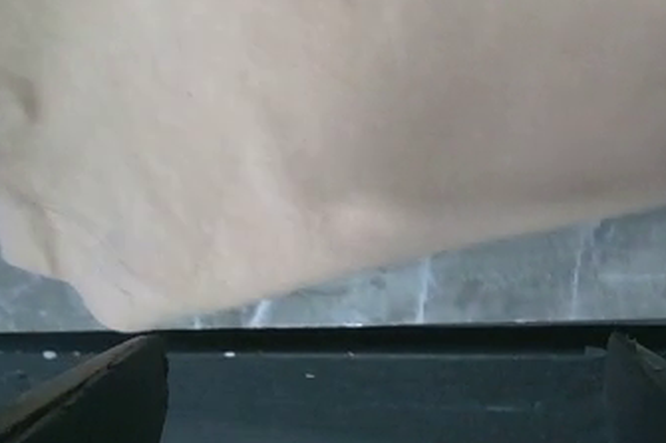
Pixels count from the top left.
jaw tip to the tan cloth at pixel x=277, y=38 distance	8 cm.
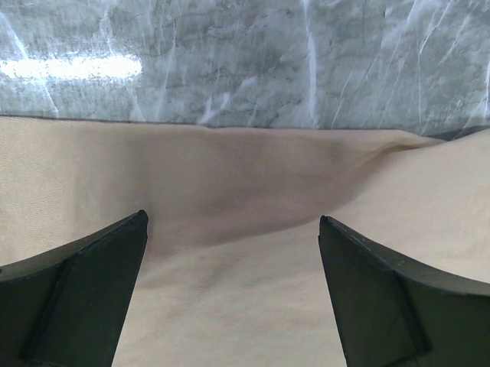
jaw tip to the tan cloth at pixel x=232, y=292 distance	6 cm.
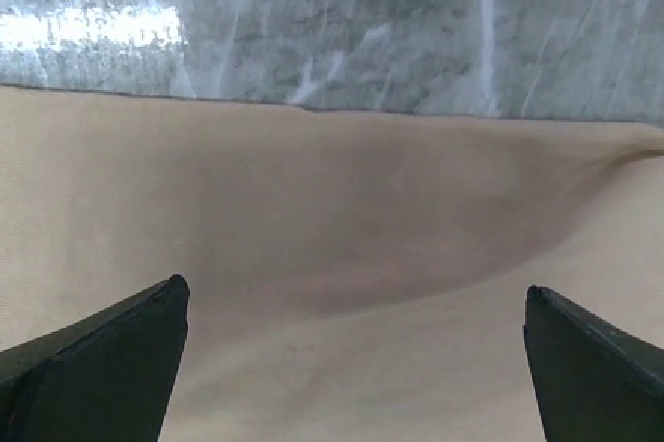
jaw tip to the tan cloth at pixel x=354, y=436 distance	8 cm.
